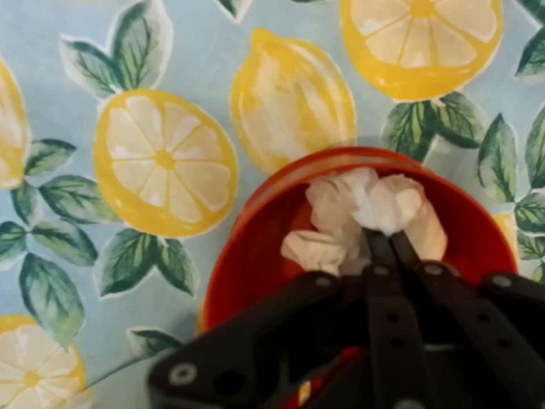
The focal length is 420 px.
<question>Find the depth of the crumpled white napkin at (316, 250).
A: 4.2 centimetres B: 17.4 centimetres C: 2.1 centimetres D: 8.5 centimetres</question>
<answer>B</answer>
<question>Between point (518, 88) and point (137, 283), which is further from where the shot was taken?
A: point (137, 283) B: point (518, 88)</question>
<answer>A</answer>
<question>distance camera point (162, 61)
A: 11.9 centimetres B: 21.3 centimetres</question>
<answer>B</answer>
